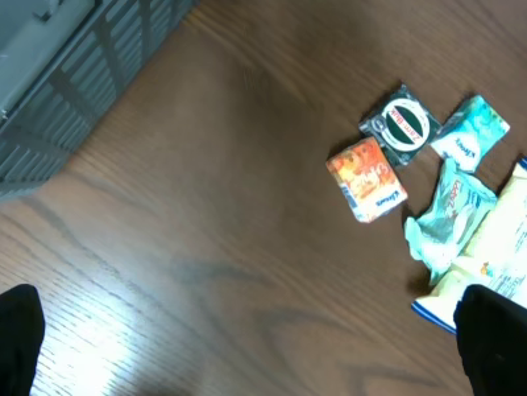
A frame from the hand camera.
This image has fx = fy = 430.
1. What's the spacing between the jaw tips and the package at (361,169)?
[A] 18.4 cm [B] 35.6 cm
[B]
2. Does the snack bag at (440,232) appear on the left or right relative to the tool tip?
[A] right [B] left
[A]
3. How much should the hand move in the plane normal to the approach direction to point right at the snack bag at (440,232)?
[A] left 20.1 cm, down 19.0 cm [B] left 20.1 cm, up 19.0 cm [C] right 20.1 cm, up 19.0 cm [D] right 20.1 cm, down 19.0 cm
[D]
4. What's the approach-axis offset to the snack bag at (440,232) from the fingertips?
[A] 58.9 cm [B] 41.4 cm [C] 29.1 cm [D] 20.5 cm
[C]
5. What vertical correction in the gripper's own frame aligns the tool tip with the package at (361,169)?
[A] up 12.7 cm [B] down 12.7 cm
[B]
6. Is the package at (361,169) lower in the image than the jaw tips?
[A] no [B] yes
[A]
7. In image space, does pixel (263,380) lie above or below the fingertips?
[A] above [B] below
[B]
